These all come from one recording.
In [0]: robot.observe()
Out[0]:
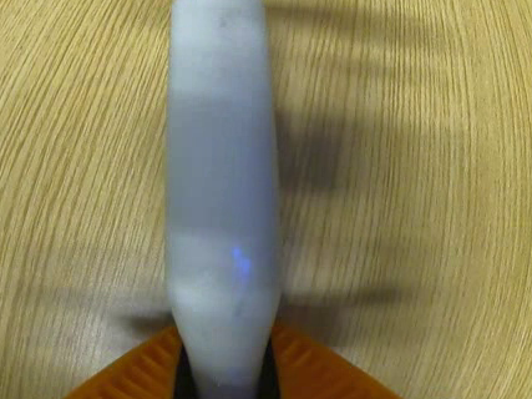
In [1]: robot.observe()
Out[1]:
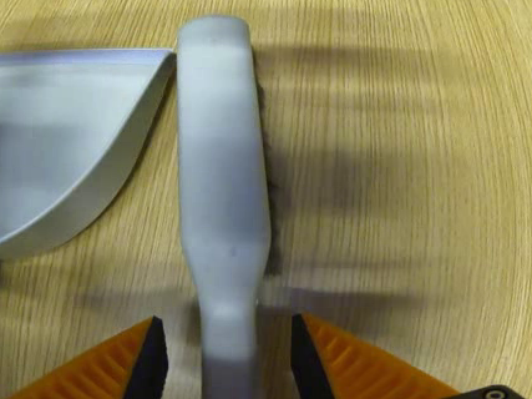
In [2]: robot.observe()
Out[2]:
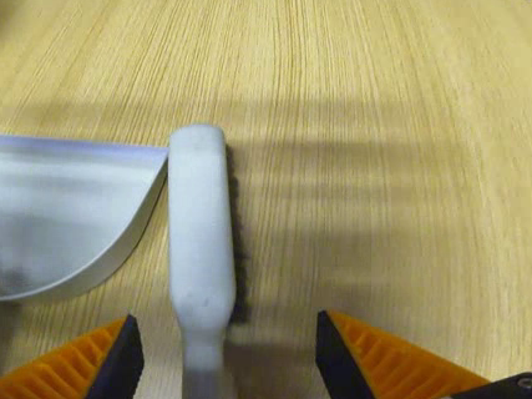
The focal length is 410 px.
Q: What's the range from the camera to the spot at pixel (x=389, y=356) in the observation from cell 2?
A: 0.113 meters
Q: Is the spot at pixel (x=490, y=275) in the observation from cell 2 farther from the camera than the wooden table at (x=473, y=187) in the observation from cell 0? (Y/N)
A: Y
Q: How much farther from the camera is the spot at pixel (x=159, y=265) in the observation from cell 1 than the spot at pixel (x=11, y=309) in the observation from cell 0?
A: 0.045 meters
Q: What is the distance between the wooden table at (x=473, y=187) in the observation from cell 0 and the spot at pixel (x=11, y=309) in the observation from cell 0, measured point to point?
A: 0.199 meters
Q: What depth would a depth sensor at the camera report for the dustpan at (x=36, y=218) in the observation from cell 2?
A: 0.242 meters
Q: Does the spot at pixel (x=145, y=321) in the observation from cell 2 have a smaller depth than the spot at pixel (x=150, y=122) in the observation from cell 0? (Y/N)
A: N
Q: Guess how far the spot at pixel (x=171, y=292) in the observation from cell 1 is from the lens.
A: 0.176 meters
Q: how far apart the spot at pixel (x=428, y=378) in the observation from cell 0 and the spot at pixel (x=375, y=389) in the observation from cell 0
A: 0.067 meters
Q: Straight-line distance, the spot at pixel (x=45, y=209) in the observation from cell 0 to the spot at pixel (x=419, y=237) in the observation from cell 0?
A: 0.147 meters
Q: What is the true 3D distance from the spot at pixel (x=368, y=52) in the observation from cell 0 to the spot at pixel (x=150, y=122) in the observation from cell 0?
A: 0.098 meters
